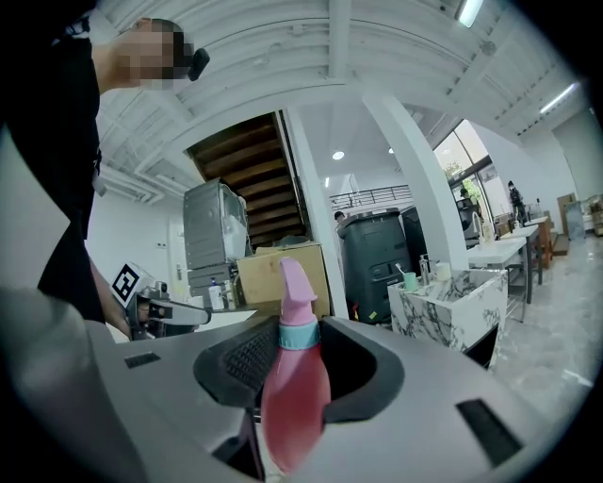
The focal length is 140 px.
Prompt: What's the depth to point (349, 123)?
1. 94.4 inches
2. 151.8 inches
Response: 2. 151.8 inches

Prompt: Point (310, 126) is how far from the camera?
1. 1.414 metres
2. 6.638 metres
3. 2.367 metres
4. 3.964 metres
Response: 4. 3.964 metres

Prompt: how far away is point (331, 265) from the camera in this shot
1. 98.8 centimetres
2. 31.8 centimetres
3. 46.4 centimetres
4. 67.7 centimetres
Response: 1. 98.8 centimetres

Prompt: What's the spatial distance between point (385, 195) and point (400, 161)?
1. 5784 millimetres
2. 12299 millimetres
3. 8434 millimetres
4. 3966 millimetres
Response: 1. 5784 millimetres

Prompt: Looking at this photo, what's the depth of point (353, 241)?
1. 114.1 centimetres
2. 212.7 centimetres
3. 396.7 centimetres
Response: 1. 114.1 centimetres

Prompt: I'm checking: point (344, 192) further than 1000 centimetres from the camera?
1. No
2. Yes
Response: 1. No

